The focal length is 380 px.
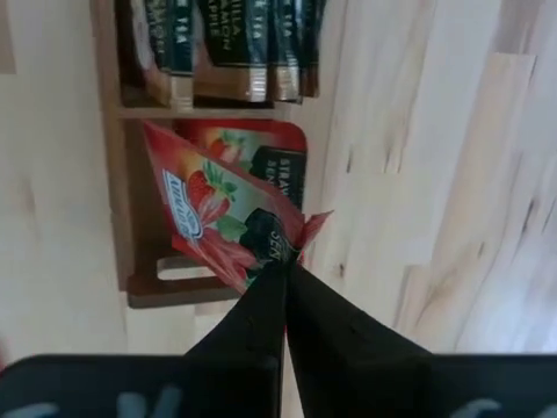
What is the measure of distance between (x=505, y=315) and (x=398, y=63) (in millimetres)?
247

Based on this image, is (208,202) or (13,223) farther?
(13,223)

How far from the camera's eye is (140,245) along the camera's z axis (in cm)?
18.2

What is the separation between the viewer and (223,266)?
12.3 cm

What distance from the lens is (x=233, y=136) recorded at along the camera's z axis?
0.163 metres

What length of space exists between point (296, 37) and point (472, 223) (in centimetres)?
21.9

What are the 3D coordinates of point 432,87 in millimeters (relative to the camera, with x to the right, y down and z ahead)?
(93, -74, 238)

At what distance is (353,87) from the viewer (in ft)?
0.730

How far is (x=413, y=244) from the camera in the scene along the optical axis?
0.920 feet

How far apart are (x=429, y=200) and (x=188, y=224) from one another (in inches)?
7.76

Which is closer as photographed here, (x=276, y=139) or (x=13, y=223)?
(x=276, y=139)

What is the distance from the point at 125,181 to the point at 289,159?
7.0cm

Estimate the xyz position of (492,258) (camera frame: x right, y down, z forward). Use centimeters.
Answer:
(16.9, 3.9, 31.1)

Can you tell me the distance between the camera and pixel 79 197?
0.642ft

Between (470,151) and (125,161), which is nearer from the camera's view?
(125,161)

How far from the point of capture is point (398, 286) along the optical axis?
29.1 cm

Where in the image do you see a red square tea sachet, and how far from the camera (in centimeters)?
[228,209], 11.7 centimeters

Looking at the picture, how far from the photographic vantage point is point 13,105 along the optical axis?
0.559 feet
